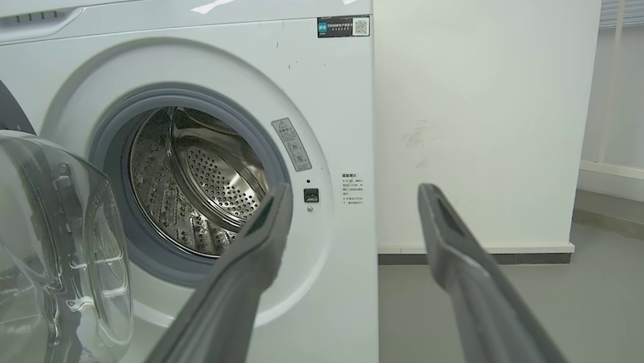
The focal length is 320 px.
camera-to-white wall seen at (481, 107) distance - 950 mm
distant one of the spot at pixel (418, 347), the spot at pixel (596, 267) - The spot at pixel (596, 267)
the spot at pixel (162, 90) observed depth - 477 mm
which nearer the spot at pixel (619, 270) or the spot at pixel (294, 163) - The spot at pixel (294, 163)
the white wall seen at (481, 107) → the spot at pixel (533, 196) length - 351 mm
